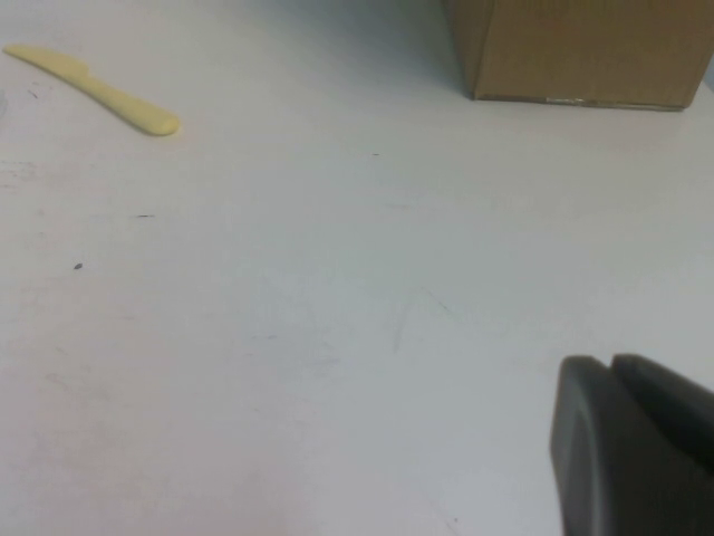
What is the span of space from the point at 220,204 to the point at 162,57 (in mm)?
180

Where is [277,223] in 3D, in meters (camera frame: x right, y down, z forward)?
(-0.038, -0.028, 0.362)

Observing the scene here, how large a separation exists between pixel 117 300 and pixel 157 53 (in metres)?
0.254

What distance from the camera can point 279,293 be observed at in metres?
0.321

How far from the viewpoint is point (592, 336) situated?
306mm

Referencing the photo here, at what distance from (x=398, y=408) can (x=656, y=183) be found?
0.238 meters

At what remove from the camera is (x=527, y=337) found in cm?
30.3

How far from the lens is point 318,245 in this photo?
350 millimetres

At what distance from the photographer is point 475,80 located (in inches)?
18.32

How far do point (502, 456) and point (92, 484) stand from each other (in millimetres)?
148

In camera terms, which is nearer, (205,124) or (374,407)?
(374,407)

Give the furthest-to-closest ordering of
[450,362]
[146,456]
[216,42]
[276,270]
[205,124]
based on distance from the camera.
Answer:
[216,42]
[205,124]
[276,270]
[450,362]
[146,456]

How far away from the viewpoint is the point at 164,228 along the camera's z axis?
0.355 m

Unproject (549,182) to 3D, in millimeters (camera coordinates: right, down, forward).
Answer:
(119, -55, 401)

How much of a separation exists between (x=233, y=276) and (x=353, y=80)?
8.53 inches

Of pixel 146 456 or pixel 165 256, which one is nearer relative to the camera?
pixel 146 456

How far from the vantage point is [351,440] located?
10.11 inches

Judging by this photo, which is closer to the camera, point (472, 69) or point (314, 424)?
point (314, 424)

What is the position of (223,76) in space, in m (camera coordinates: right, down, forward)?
(-0.087, -0.140, 0.477)

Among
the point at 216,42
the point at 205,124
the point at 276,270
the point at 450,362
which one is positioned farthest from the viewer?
the point at 216,42

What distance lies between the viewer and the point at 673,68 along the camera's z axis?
0.460 metres

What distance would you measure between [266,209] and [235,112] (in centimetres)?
10.5

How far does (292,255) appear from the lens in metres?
0.343
